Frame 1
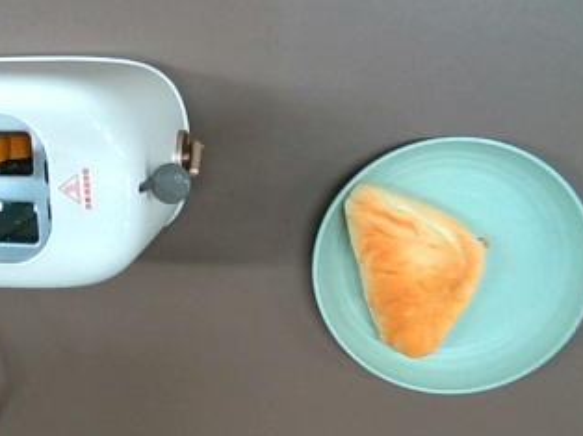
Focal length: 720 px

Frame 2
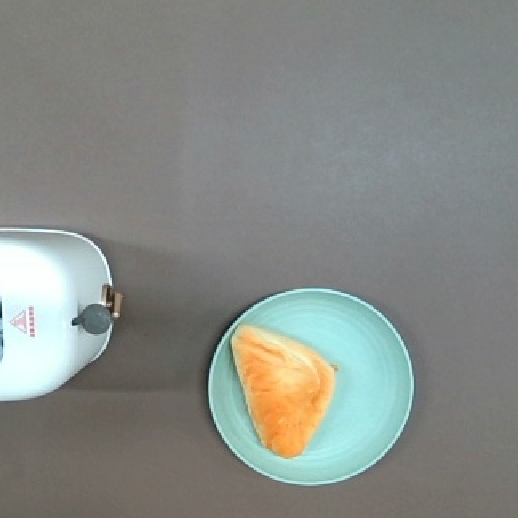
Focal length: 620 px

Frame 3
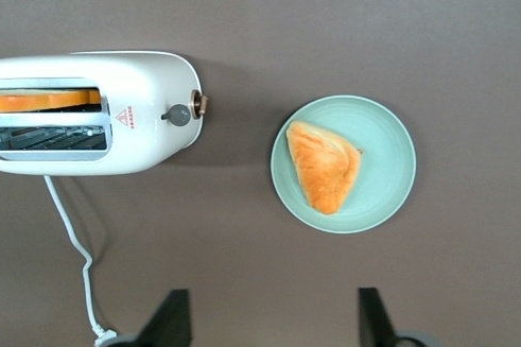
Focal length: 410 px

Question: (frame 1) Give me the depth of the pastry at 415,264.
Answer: 499 millimeters

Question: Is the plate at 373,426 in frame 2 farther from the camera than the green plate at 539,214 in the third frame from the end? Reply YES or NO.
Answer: YES

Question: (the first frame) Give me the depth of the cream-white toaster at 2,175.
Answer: 422 millimeters

